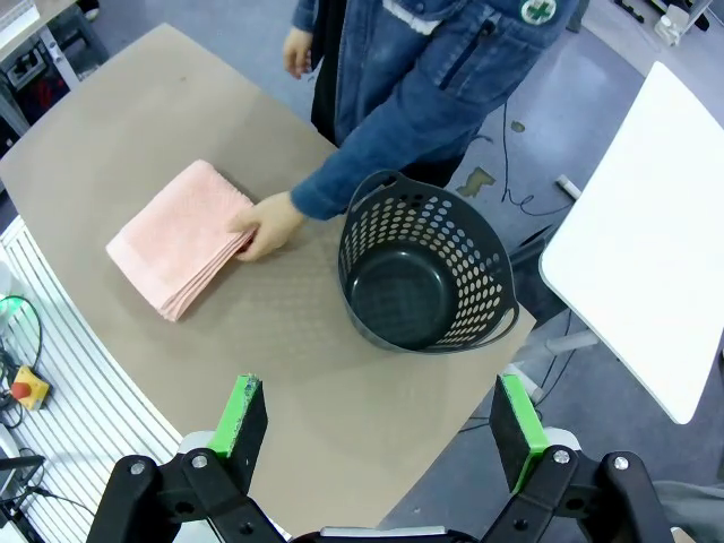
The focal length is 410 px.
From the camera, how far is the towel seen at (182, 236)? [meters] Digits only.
0.663
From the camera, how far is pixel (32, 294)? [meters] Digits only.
0.780
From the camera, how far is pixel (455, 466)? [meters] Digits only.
1.555
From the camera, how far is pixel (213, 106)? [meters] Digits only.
0.809
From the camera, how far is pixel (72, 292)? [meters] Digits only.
0.664
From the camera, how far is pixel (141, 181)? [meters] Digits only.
0.743
